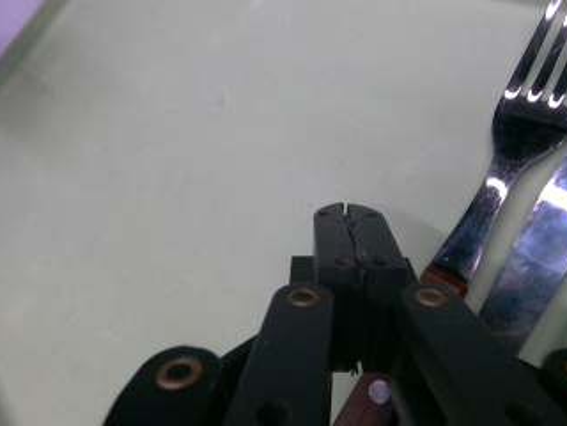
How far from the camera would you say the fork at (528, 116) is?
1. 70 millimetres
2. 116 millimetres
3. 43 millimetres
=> 2.
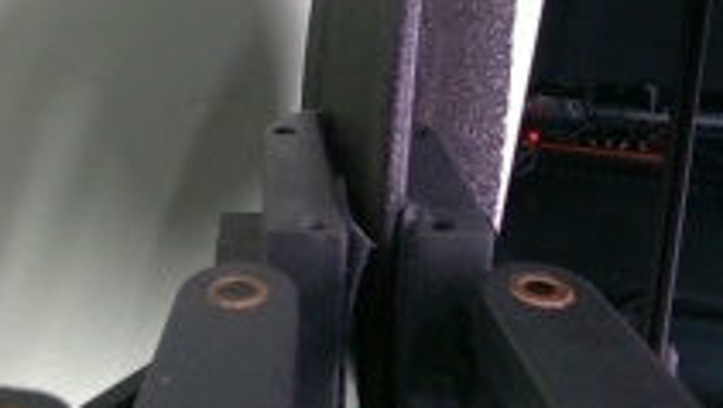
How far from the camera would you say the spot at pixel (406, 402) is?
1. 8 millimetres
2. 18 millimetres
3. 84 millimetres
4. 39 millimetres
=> 3.
